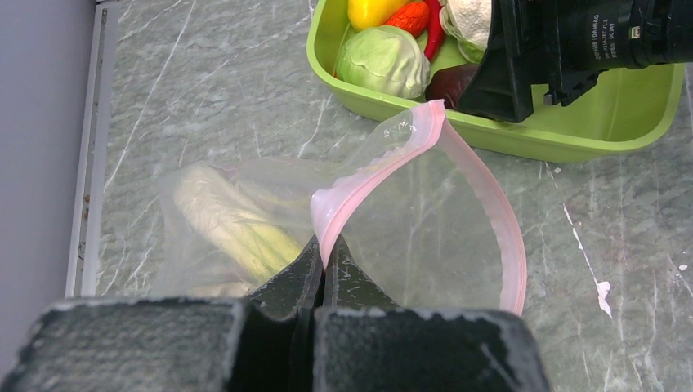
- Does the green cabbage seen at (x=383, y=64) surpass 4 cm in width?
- Yes.
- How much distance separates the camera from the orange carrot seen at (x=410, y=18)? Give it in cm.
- Approximately 42.0 cm.
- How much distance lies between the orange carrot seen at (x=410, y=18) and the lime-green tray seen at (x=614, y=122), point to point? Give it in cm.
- Approximately 25.4 cm.
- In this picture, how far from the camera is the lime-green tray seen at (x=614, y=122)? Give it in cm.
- Approximately 37.5 cm.
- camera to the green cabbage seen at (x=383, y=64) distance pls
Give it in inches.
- Approximately 13.3 in.
